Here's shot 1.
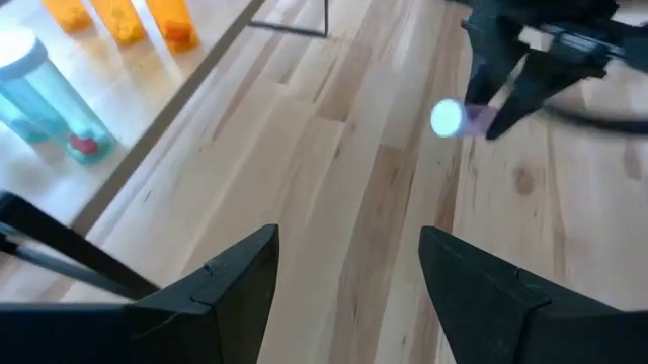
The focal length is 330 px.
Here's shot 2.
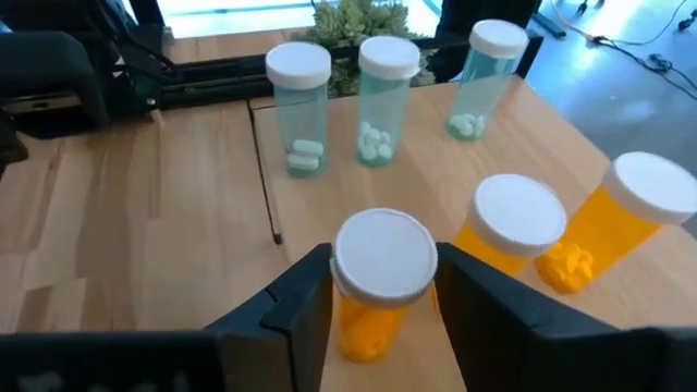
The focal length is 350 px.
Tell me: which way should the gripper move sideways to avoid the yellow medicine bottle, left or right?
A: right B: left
B

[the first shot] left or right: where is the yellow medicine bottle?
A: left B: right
A

